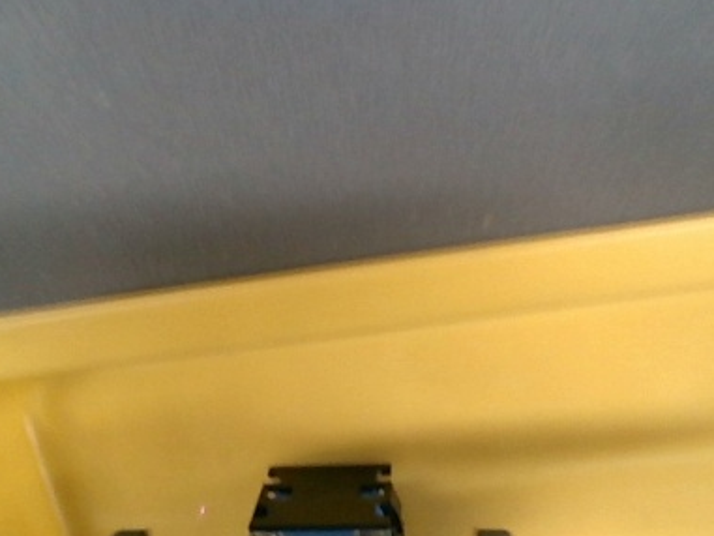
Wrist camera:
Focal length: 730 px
Estimate the camera's range to the surface at 259,134. Give it in inches. No need to be exact.
7
Estimate the distance between the camera and the surface at 638,491. Give it in inches. No need to be exact.
7
How far away does the surface at 452,208 sit from the point where this was shot, in inches? No need to be exact.
7
Does the gap between the lens and the surface at 231,36 exceed 10 in? Reply YES or NO.
NO.
The surface at 375,267 is how far from the camera, in inches? No need to be exact.
6
Say the depth of the surface at 0,531. Give it in inches. No need to be exact.
7
How far off is the surface at 147,445 from whoever took this picture, in inches? No need to be exact.
7
